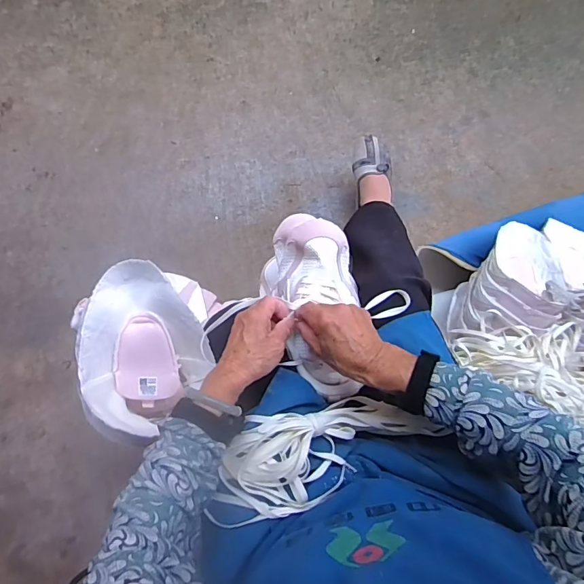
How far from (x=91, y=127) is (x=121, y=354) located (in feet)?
2.544

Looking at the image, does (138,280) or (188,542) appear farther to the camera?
(138,280)

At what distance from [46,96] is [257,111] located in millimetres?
550

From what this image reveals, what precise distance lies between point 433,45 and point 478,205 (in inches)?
19.24

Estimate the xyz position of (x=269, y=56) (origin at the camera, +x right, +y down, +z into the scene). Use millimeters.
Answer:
(-60, -636, 1168)

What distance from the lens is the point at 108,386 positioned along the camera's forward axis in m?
0.576

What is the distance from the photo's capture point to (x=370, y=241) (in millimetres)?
752

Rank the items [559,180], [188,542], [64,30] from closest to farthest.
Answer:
[188,542]
[559,180]
[64,30]

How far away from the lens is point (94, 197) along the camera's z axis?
3.391 feet

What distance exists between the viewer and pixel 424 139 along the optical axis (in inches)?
42.71

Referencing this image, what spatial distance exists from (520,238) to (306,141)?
1.789 ft

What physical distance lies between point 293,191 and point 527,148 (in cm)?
60.5

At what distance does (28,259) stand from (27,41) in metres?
0.637

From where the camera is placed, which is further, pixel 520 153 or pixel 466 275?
pixel 520 153

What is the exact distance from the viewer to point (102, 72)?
114.3cm

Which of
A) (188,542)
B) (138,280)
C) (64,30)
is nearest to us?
(188,542)

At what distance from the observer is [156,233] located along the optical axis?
3.333 ft

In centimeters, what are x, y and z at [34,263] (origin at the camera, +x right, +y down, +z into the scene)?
(-58.6, -6.4, 98.8)

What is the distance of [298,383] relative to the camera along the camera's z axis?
0.551 metres

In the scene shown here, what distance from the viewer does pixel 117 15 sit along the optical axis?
118.9 centimetres

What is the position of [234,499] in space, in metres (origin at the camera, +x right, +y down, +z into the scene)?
(-0.066, 0.239, 0.499)

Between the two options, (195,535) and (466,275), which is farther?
(466,275)

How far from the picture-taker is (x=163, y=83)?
1137 millimetres
